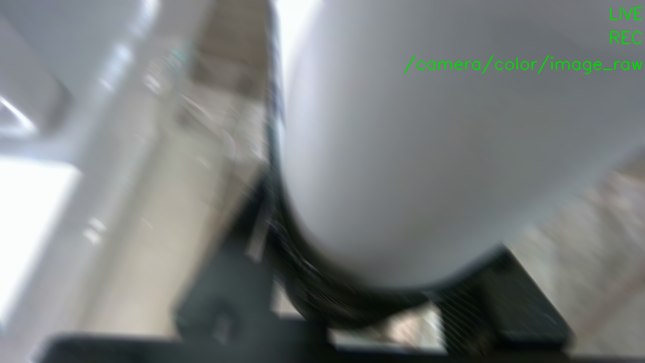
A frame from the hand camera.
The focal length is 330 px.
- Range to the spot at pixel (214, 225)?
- Around 0.592 m
